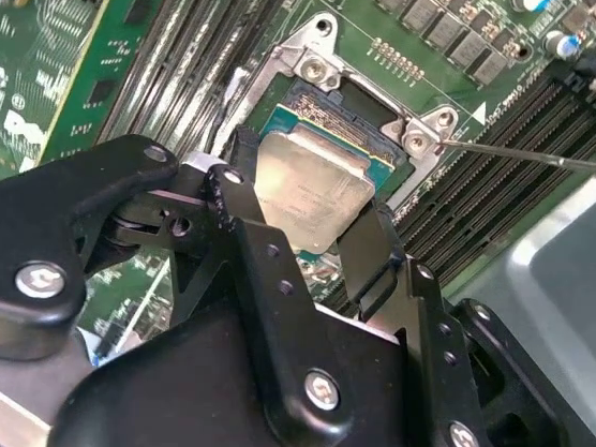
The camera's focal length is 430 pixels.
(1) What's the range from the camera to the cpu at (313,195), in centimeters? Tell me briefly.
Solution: About 14.7 centimetres.
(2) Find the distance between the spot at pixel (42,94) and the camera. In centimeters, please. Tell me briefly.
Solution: Somewhere near 15.7 centimetres.
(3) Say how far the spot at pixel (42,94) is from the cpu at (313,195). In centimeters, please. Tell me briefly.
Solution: They're about 11.1 centimetres apart.
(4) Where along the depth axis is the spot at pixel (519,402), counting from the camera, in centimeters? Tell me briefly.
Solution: The spot at pixel (519,402) sits about 9.7 centimetres away.
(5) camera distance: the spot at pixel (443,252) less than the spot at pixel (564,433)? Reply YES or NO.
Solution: NO
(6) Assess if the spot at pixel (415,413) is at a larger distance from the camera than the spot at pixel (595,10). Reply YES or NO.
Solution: NO
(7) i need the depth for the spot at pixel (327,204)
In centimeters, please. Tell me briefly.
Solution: Roughly 14.8 centimetres from the viewpoint.
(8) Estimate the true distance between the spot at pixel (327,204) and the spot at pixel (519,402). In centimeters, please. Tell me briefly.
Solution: 8.0 centimetres or so.
